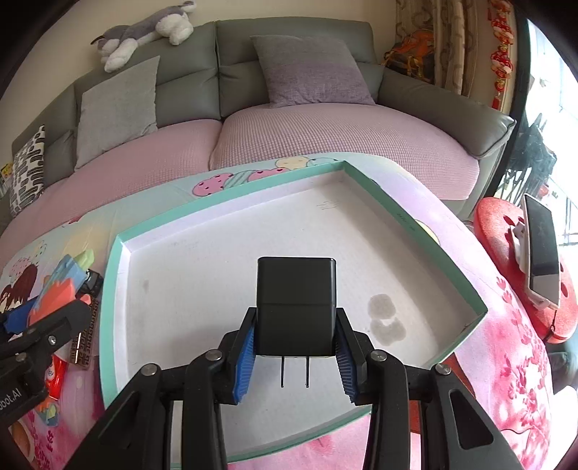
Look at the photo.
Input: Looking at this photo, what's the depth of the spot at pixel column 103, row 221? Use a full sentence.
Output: The spot at pixel column 103, row 221 has a depth from the camera of 26.3 cm.
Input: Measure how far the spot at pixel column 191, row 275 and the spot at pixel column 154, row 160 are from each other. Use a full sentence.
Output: The vector from the spot at pixel column 191, row 275 to the spot at pixel column 154, row 160 has a length of 40.5 cm.
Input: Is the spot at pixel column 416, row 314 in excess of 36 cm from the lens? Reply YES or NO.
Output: NO
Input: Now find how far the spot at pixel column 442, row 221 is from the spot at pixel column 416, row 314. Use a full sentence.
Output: As the crow flies, the spot at pixel column 416, row 314 to the spot at pixel column 442, row 221 is 14.3 cm.
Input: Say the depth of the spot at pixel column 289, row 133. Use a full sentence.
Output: The photo places the spot at pixel column 289, row 133 at a depth of 42.9 cm.
